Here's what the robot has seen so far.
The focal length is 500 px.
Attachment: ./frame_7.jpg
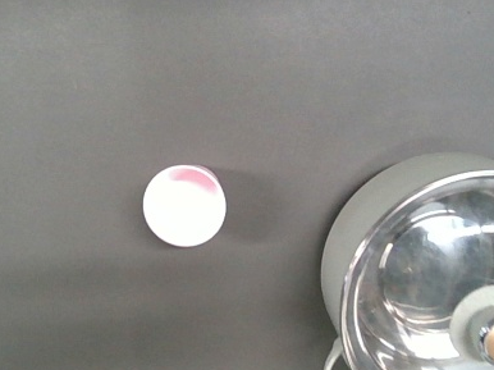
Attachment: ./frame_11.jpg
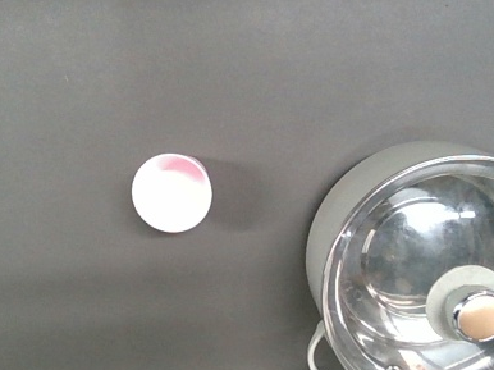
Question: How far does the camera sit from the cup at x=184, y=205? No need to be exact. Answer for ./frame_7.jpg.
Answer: It's 464 mm away.

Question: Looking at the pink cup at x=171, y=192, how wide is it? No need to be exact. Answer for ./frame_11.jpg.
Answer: I'd say 78 mm.

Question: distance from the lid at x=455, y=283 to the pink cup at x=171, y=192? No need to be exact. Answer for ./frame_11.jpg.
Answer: Somewhere around 269 mm.

